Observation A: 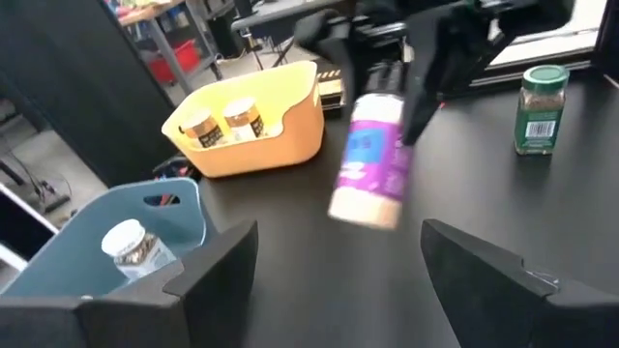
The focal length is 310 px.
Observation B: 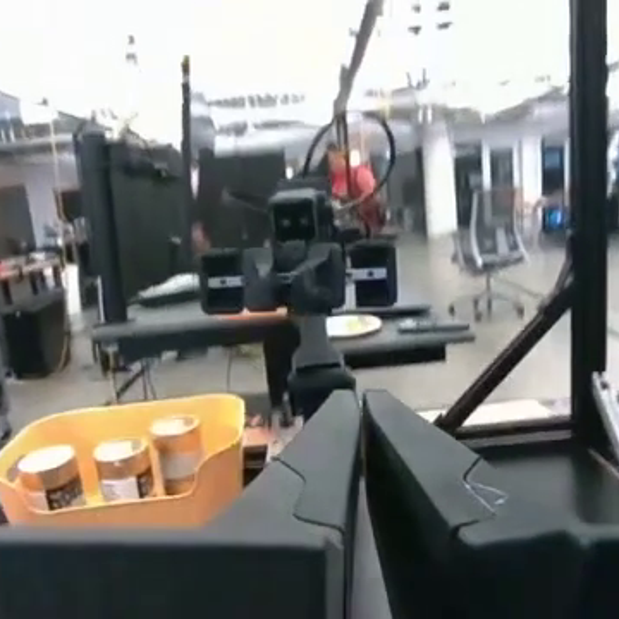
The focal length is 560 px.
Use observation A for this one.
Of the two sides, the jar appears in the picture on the right.
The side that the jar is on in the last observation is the left.
